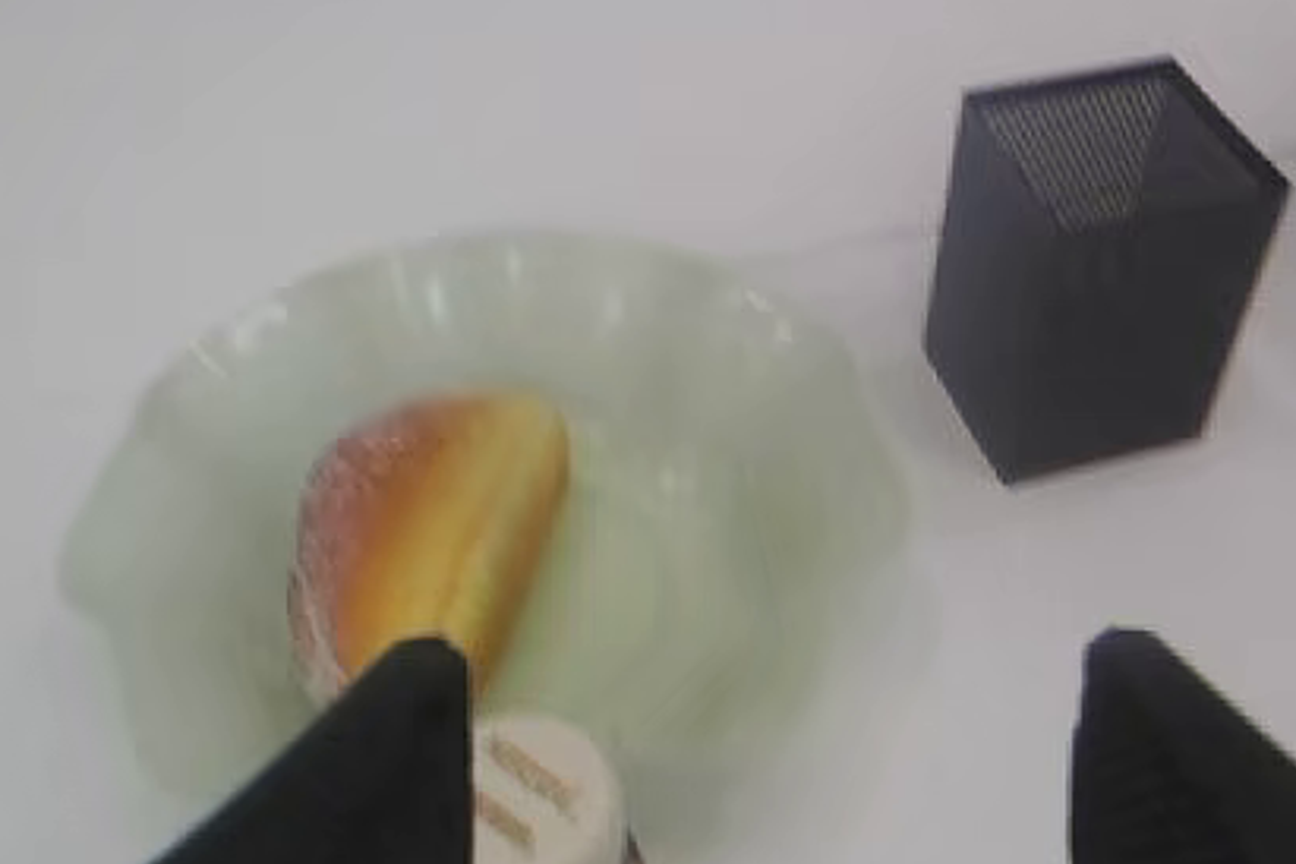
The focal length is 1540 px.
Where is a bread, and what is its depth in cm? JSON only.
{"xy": [430, 512], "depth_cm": 40.4}
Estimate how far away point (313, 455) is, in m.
0.469
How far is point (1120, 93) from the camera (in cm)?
48.4
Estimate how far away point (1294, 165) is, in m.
0.618
